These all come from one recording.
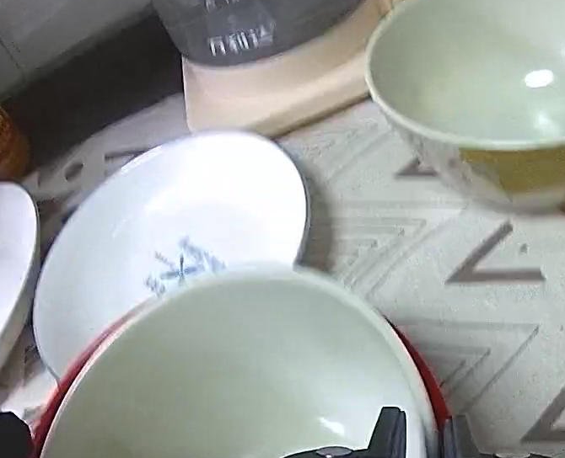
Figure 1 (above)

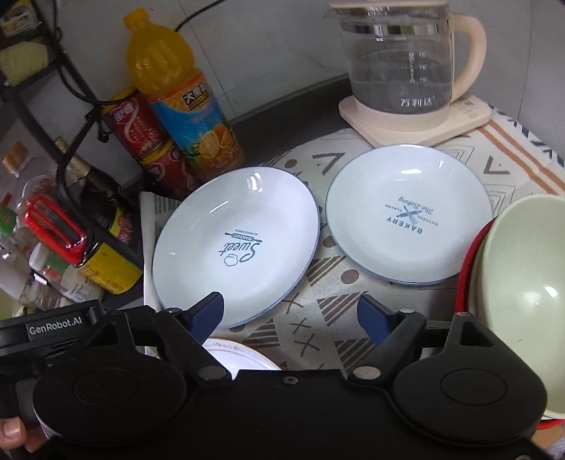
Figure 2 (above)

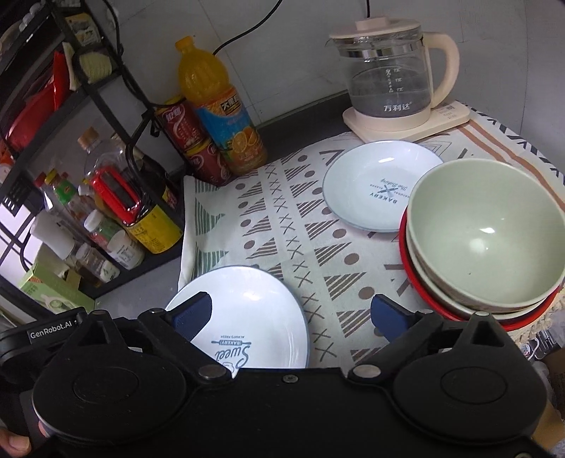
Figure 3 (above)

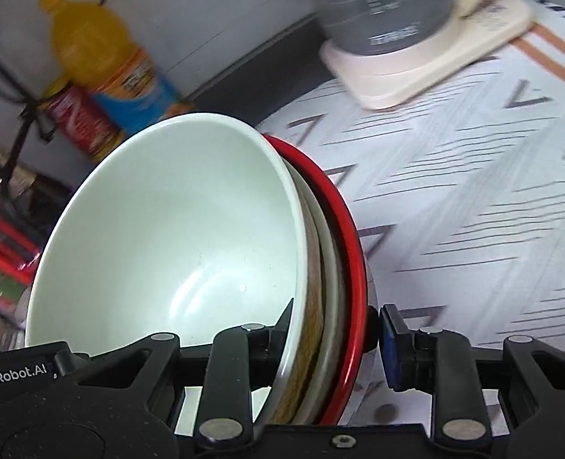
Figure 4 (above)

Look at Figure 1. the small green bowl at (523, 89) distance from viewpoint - 330 mm.
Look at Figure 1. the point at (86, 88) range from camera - 523 mm.
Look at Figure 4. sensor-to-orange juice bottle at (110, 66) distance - 380 mm.
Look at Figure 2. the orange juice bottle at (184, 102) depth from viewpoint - 265 mm.
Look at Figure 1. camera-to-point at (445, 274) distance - 284 mm.
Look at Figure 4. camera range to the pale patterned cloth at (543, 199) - 262 mm.
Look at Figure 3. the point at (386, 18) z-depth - 280 mm.
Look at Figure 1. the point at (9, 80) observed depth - 530 mm.
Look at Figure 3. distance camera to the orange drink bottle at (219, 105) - 374 mm.
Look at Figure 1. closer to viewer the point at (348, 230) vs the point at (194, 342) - The point at (194, 342).
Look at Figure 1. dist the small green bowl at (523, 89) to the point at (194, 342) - 235 mm.
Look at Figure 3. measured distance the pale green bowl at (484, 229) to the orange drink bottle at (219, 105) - 402 mm.
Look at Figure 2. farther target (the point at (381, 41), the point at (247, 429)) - The point at (381, 41).
